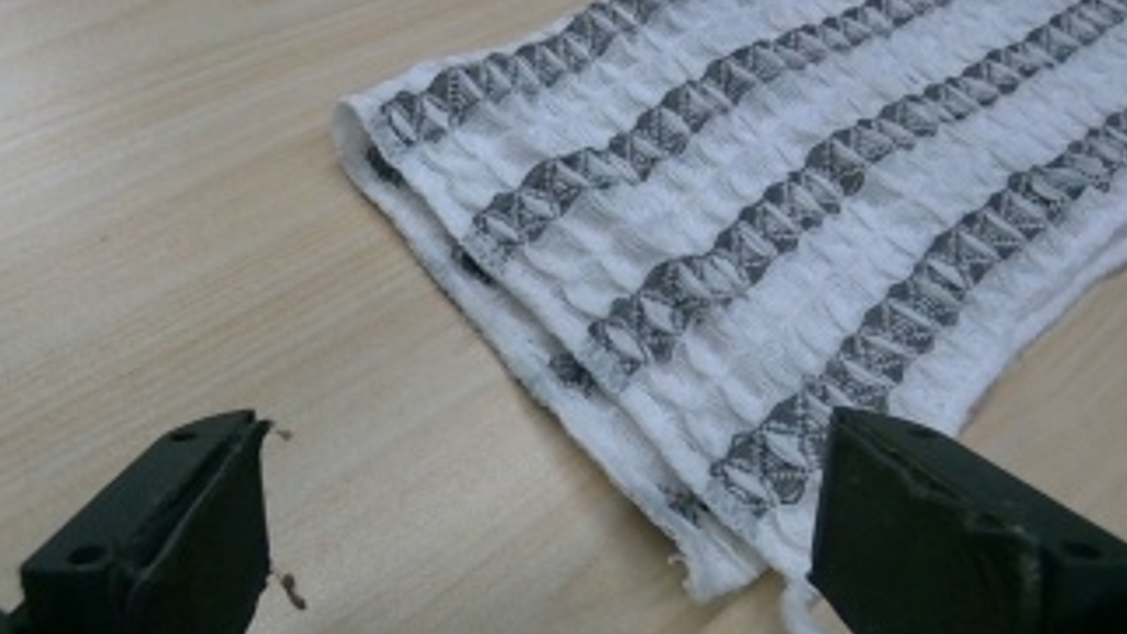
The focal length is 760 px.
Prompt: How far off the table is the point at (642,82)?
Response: Roughly 0 mm.

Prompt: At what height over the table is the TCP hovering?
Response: Roughly 26 mm.

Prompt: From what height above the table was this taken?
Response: Roughly 126 mm.

